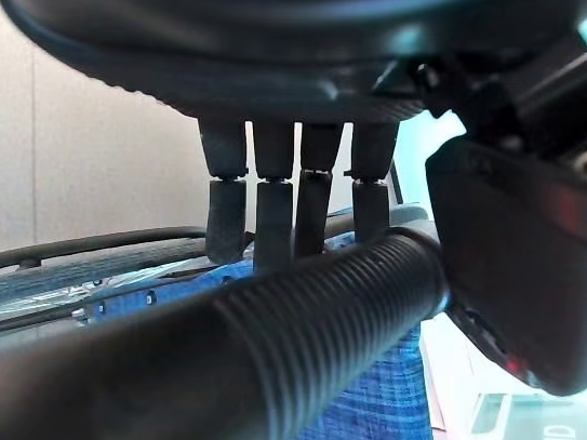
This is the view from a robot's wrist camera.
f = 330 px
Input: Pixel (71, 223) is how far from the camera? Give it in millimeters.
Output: 665 mm
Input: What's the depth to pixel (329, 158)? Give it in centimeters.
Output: 13.6 cm
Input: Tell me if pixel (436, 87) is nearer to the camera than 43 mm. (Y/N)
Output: N
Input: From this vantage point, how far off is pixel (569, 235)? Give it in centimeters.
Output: 4.7 cm
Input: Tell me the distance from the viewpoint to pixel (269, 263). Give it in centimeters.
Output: 12.9 cm
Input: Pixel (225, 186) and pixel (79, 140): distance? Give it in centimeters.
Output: 73.7 cm
